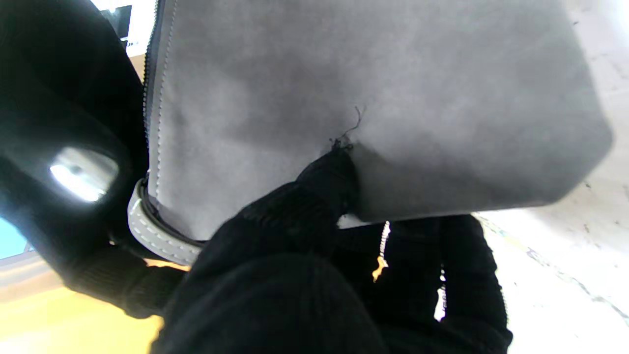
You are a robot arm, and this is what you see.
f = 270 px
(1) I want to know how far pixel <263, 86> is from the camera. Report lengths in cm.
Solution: 13.2 cm
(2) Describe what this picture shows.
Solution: A black-gloved hand or gripper is holding a grey pouch with a zip and stitched edging, with a pale surface on the right and a yellow-orange area at the lower left.
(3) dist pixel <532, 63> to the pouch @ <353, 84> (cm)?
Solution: 7.2 cm
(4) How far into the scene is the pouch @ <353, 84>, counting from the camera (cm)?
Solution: 12.4 cm
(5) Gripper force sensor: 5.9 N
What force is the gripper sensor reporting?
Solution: 5.9 N
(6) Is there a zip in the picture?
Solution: Yes, there is.
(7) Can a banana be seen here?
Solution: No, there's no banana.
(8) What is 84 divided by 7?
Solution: 84 divided by 7 is 12.
